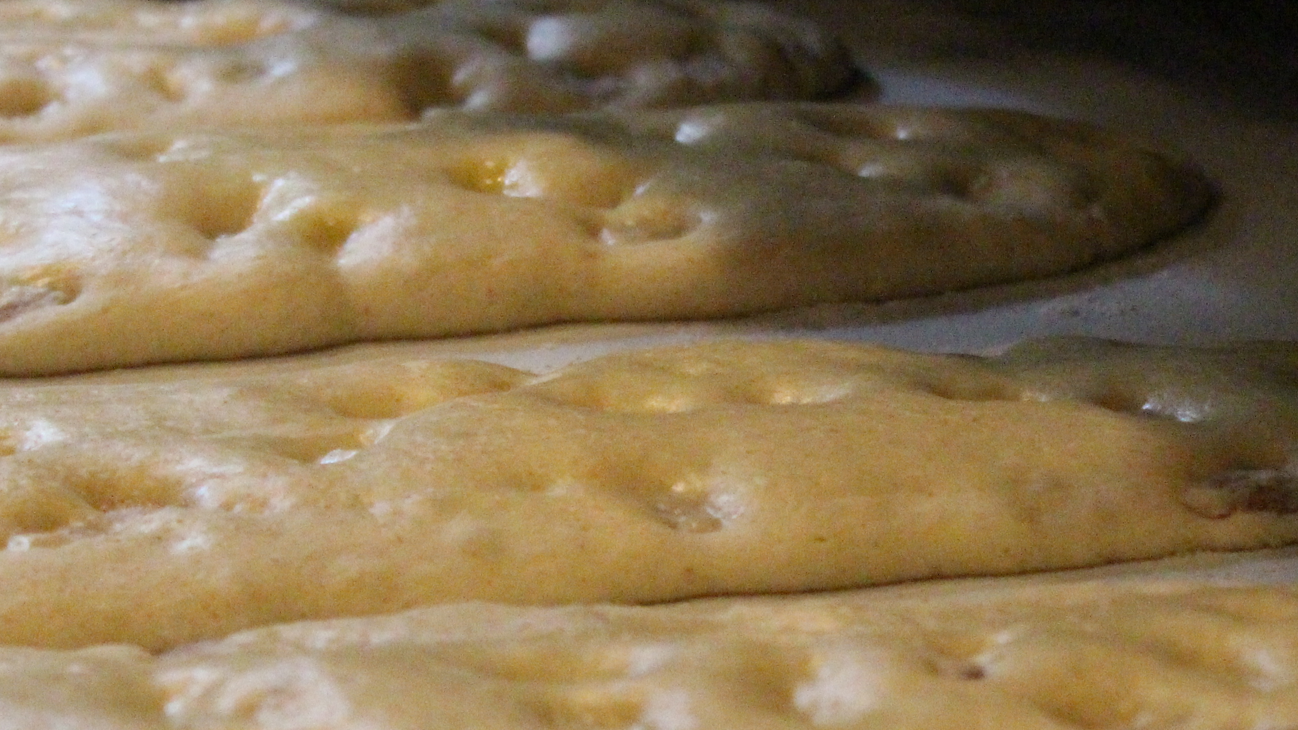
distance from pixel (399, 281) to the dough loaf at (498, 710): 16.7 cm.
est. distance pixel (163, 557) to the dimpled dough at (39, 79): 20.1 cm.
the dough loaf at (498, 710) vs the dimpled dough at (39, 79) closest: The dough loaf.
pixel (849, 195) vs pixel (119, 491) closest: Pixel (119, 491).
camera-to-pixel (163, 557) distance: 60.2 cm.
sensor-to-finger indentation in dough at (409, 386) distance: 65.5 cm.
